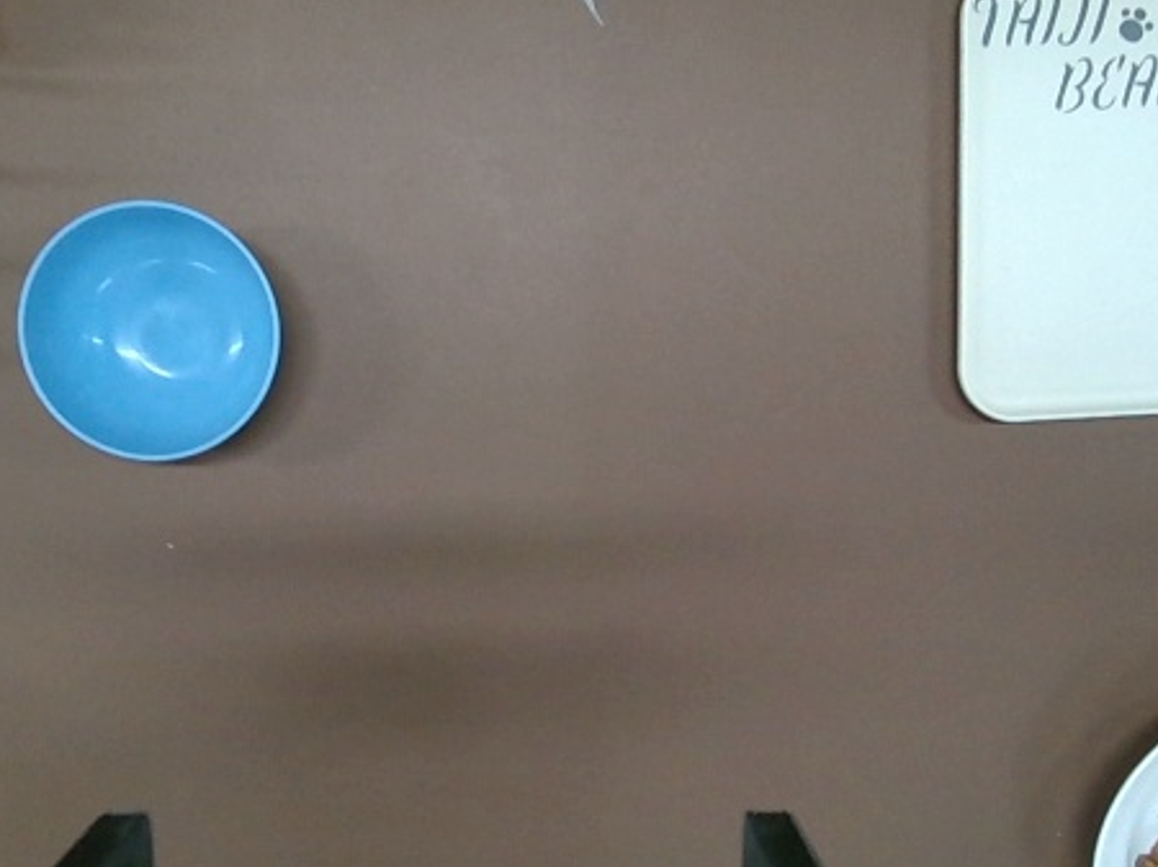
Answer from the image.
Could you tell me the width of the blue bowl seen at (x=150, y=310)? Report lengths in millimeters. About 134 mm across.
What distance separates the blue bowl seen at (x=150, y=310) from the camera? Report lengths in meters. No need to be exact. Approximately 0.56 m.
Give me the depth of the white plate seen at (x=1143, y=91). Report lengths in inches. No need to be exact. It's about 23 in away.
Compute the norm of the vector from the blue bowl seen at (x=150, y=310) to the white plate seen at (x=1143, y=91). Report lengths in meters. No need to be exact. About 0.59 m, straight-line.
